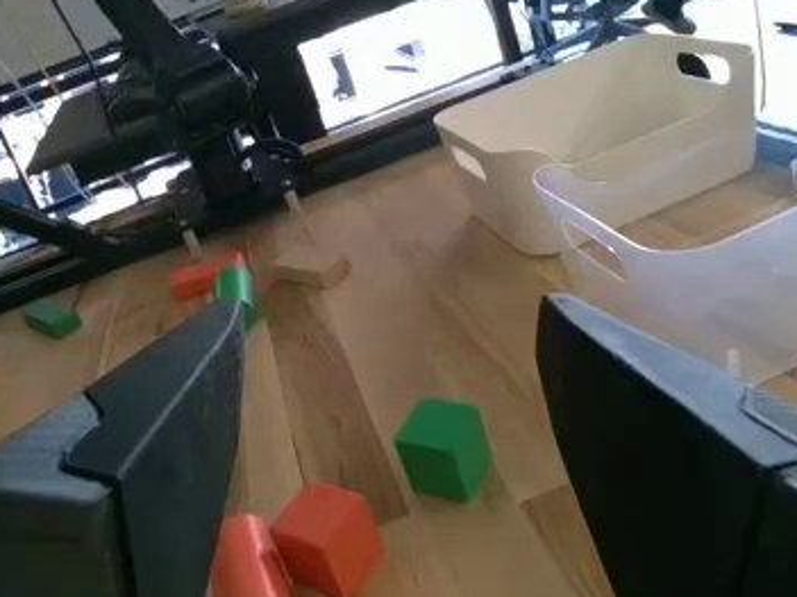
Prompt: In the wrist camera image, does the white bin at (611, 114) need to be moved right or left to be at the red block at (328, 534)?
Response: Left.

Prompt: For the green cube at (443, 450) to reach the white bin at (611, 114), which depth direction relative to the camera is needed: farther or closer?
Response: Farther.

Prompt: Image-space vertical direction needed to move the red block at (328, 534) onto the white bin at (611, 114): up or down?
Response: Up.

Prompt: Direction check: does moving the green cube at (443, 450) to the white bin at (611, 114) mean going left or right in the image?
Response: Right.

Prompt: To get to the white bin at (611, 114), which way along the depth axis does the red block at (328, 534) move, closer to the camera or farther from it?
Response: Farther.

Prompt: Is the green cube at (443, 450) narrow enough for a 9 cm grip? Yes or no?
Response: Yes.

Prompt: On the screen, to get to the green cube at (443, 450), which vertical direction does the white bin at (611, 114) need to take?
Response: Down.

